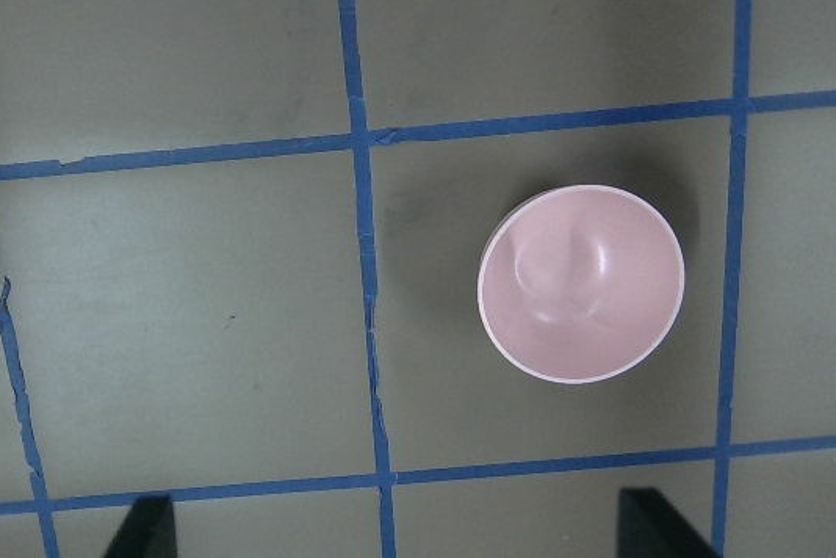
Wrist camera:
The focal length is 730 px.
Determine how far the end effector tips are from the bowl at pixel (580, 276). roughly 13.5 inches
